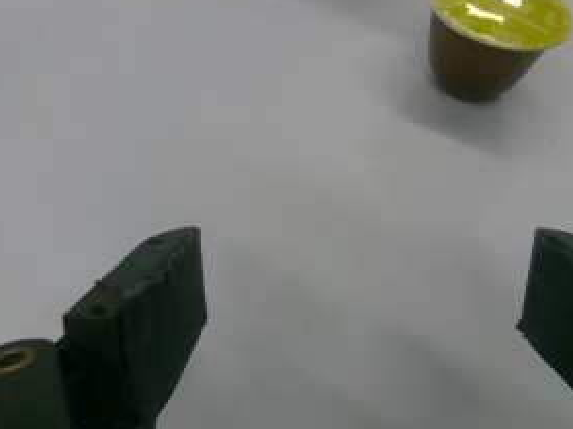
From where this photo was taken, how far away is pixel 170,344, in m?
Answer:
0.078 m
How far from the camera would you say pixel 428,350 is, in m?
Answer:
0.121 m
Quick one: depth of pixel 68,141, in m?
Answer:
0.159 m
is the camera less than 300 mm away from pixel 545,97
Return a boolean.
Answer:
True
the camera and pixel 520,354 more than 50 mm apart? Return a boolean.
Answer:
True
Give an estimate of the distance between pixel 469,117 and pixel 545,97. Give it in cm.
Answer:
4.1 cm
